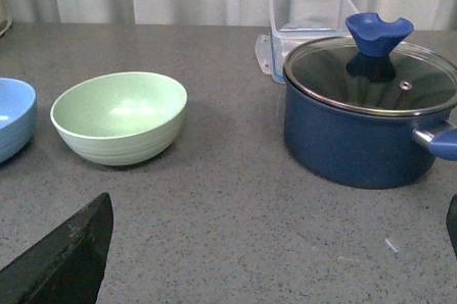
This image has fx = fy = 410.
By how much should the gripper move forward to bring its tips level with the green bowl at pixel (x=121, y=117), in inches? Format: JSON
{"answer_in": 12.8}
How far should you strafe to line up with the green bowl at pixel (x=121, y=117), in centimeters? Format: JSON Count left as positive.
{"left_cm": 14.4}
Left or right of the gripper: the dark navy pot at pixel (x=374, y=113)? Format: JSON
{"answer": "right"}
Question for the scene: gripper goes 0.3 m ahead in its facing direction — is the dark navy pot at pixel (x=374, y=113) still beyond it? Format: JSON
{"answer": false}
